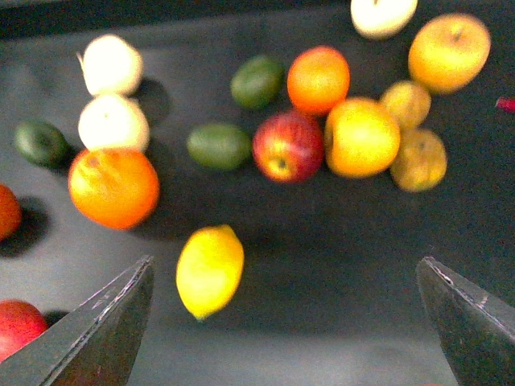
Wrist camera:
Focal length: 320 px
Counting only the direction the gripper points, the lemon at 210,269 is ahead of the jaw tips by 15 cm.
The gripper's remaining advance to be level with the red apple at 289,145 is 25 cm.
Counting only the direction the gripper points, the rounder yellow-orange fruit at 361,137 is ahead of the jaw tips by 25 cm.
The rounder yellow-orange fruit at 361,137 is positioned to the gripper's right.
In the plane normal to the approach direction, the tool must move to align with the lemon at 210,269 by 5 cm left and 14 cm down.
